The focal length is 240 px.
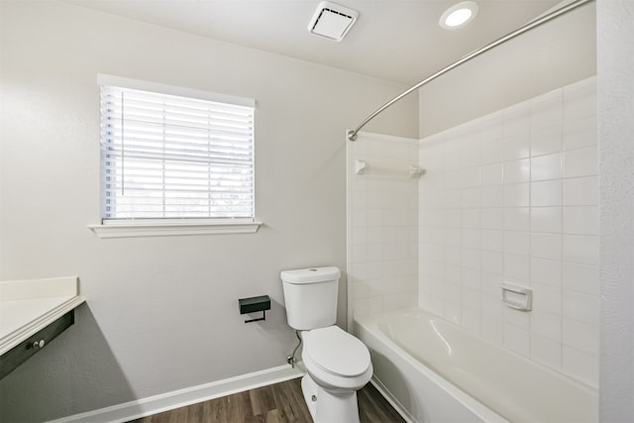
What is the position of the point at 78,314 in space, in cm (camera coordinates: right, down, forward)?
(-132, 57, 136)

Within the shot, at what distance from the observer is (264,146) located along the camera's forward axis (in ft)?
5.61

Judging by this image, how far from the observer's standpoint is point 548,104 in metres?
1.35

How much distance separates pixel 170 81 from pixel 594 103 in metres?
2.29

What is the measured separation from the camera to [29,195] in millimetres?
1272

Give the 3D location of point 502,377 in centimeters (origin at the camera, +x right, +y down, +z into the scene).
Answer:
(113, 101, 148)

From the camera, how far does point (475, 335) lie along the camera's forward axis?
1686mm

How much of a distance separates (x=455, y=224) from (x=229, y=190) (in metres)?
1.68

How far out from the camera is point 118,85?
4.58 feet

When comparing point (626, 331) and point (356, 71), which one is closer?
point (626, 331)

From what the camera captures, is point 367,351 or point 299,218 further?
point 299,218

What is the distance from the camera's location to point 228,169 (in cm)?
167

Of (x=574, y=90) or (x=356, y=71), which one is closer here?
(x=574, y=90)

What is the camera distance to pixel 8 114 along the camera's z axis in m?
1.24

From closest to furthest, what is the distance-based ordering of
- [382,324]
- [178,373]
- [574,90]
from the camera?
[574,90], [178,373], [382,324]

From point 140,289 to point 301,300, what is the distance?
978mm

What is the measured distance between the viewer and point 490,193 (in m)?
1.62

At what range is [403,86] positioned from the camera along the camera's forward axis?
7.05 ft

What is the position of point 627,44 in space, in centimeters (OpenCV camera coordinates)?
(61, -33, 48)

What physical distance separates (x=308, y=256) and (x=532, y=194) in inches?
56.5

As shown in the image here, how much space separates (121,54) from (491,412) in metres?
2.61

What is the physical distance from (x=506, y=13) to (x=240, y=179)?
1.87m

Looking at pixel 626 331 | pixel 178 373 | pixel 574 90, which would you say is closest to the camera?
pixel 626 331
